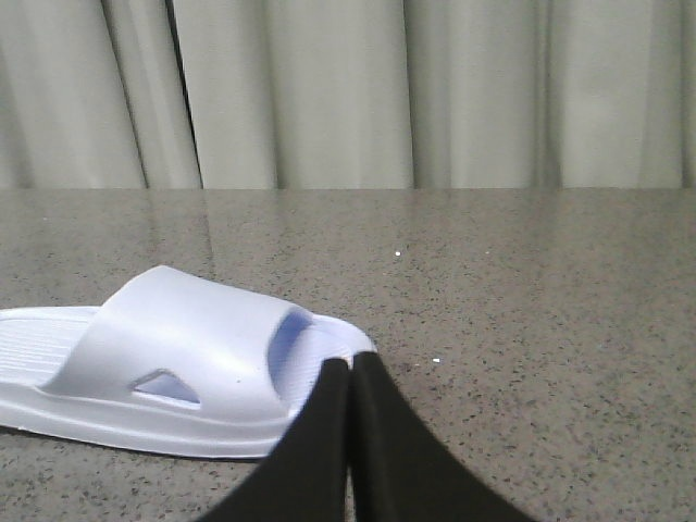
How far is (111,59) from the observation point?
2.095ft

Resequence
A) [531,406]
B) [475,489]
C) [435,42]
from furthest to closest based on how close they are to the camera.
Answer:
[435,42]
[531,406]
[475,489]

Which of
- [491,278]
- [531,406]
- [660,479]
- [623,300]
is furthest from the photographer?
[491,278]

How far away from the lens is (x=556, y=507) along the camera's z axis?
0.662 ft

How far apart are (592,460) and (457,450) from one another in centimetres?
5.5

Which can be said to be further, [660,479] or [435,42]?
[435,42]

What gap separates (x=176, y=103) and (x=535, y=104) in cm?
41.6

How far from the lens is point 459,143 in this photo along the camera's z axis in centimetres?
61.2

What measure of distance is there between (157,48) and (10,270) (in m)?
0.306

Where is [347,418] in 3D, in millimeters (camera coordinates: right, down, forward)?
(-1, 28, 88)

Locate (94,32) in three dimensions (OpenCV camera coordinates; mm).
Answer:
(-299, -252, 622)

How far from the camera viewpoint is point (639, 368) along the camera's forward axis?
11.07 inches

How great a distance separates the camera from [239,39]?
1.972ft

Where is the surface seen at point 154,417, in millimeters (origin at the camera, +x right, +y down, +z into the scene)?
(-85, 72, 230)

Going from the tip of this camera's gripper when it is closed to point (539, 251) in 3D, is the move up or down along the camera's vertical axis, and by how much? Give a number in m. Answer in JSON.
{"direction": "up", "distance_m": 0.030}

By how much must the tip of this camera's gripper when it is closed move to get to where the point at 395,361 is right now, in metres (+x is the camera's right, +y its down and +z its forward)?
(0.023, 0.030, 0.179)

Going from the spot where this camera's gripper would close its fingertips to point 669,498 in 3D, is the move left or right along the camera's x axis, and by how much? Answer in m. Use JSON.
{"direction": "right", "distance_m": 0.119}

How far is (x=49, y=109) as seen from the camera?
26.57 inches

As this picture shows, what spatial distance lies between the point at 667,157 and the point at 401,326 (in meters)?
0.435

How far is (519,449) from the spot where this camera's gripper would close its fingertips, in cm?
14.4

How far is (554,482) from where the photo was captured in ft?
0.697

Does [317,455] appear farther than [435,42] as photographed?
No

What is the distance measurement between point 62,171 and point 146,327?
1.845 ft

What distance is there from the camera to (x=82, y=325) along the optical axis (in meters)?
0.298

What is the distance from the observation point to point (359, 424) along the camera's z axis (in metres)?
0.088

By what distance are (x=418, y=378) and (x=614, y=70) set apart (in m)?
0.450

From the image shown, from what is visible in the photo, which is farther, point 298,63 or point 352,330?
point 298,63
